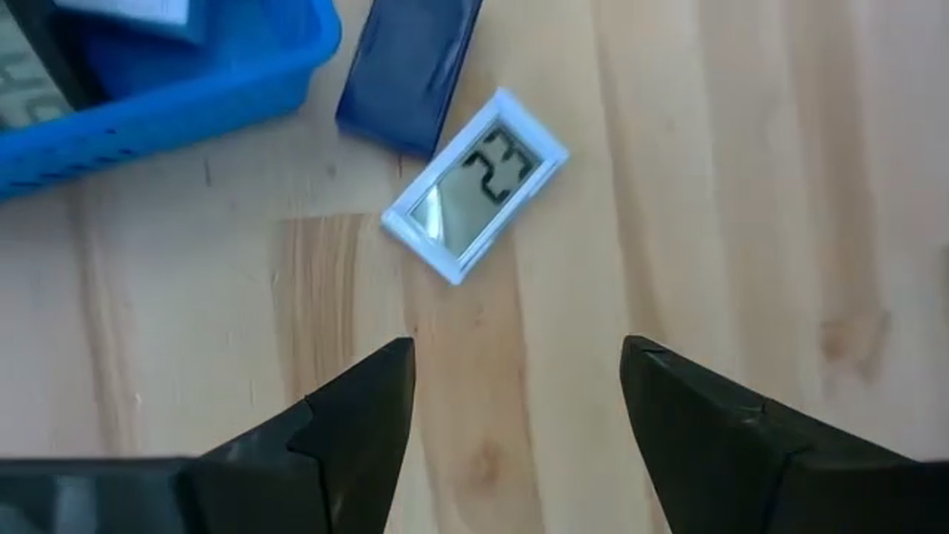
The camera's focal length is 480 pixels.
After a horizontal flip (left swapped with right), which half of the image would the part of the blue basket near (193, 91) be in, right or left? right
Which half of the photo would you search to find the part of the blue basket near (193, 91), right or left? left
